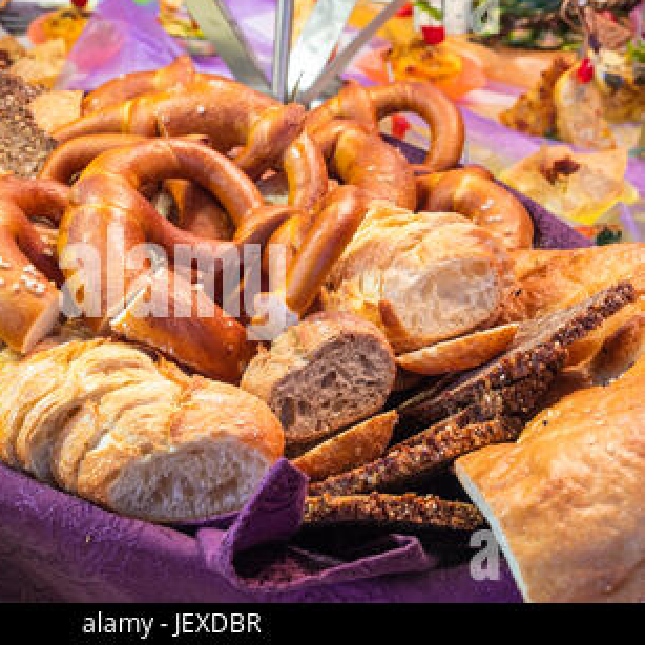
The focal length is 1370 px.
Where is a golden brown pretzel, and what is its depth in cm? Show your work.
Position in the image: (141, 225)
Opposite edges: (129, 148), (198, 370)
Size in the image = √((198 - 129)² + (370 - 148)²) = 232 px
Real size ≈ 12.4 cm
Depth = focal length · real size / size in the image = 1370 · 12.4 / 232 = 73.2 cm
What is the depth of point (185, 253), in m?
0.76
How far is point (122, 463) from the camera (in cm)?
65.9
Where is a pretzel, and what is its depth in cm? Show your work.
Position in the image: (204, 118)
Opposite edges: (55, 131), (301, 127)
Size in the image = √((301 - 55)² + (131 - 127)²) = 246 px
Real size ≈ 15.5 cm
Depth = focal length · real size / size in the image = 1370 · 15.5 / 246 = 86.3 cm
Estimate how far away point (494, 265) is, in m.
0.73
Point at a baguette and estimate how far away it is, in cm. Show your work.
Position in the image: (421, 276)
Opposite edges: (333, 269), (511, 282)
Size in the image = √((511 - 333)² + (282 - 269)²) = 178 px
Real size ≈ 9.5 cm
Depth = focal length · real size / size in the image = 1370 · 9.5 / 178 = 73.1 cm
